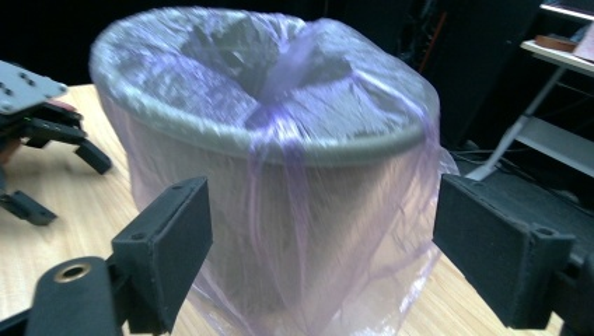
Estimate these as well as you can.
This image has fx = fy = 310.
Query: what is distance of the spot at (502, 39) to the camera
Result: Depth: 1.37 meters.
Query: what is distance of the spot at (491, 213) to the camera
Result: Depth: 0.07 meters.
Query: what is distance of the spot at (566, 192) to the camera
Result: Depth: 1.69 meters.
Query: what is distance of the spot at (292, 34) to the camera
Result: Depth: 0.28 meters.
Query: what is distance of the spot at (292, 206) to the camera
Result: Depth: 0.14 meters.
Query: what is distance of the spot at (475, 125) to the camera
Result: Depth: 1.66 meters.
